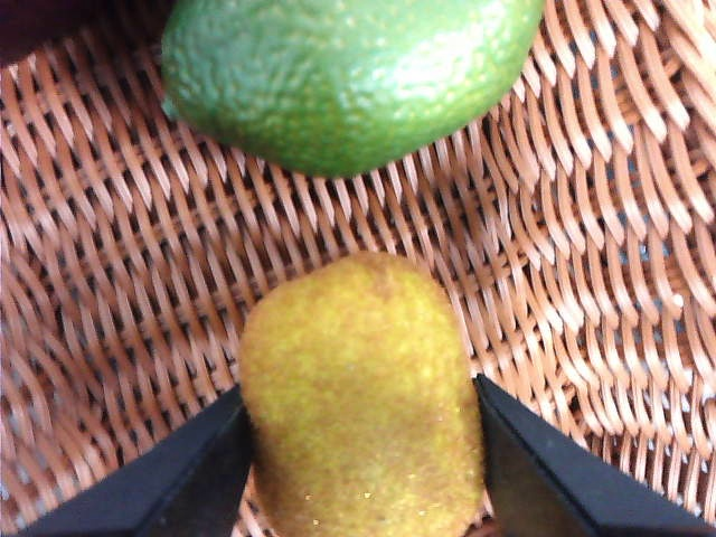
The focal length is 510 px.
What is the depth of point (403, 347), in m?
0.101
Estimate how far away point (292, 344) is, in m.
0.100
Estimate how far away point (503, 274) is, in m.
0.152
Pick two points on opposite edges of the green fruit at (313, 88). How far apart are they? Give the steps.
Physical size ≈ 7.3 cm
Edge pixels: (165, 88), (509, 88)
Size in the image = 509 − 165 = 344 px
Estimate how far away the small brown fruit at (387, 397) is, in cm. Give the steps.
Physical size ≈ 4.7 cm
Edge pixels: (250, 415), (473, 386)
Size in the image = √((473 − 250)² + (415 − 386)²) = 225 px
Depth = focal length × physical size ÷ size in the image = 510 × 4.7 ÷ 225 = 10.7 cm
